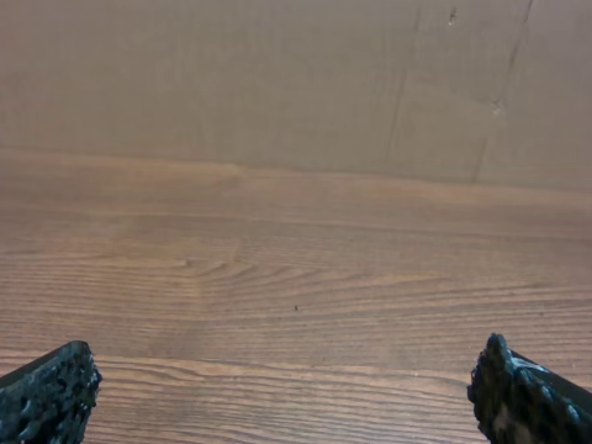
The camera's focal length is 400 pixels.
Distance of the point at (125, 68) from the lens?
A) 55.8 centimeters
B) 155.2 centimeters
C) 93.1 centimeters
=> A
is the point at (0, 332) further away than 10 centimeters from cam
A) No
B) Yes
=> B
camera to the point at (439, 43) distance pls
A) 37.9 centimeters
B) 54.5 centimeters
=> B
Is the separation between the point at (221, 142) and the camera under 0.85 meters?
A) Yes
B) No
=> A
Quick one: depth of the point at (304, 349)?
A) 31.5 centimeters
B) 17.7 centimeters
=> A
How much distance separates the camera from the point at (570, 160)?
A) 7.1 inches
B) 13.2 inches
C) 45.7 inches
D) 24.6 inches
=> D
